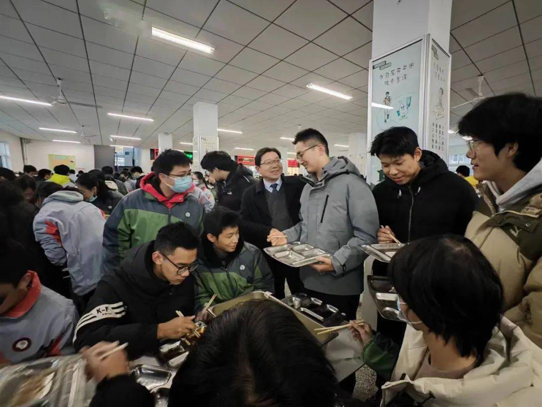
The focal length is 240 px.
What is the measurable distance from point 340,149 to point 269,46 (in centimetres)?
1156

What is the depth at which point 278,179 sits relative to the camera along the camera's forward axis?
2.19m

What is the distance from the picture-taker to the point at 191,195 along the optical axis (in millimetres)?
1888

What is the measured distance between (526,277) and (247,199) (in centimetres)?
186

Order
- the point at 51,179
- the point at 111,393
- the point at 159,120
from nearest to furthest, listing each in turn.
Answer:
the point at 111,393
the point at 51,179
the point at 159,120

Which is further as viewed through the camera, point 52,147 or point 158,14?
point 52,147

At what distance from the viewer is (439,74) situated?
1953mm

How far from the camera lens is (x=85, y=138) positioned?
37.3 feet

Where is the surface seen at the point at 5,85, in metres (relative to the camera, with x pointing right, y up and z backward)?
(-5.32, 2.36, -4.81)

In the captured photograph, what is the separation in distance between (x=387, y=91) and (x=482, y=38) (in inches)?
85.2

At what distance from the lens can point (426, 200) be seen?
1.35m

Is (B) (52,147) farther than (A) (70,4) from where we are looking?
Yes

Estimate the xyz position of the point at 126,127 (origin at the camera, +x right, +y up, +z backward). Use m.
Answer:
(-5.15, 2.70, -8.57)

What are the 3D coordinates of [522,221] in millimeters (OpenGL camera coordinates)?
(758, -54, -724)

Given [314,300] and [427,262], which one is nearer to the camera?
[427,262]

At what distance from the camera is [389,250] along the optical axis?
1226mm

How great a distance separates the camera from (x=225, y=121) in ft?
24.6

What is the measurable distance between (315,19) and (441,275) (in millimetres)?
3075

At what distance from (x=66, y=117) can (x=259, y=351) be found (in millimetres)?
9860

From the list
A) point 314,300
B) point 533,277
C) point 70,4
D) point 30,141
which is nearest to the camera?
point 533,277

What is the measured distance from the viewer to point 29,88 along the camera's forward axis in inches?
194

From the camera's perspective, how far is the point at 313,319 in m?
1.10

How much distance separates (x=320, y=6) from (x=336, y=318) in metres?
2.93
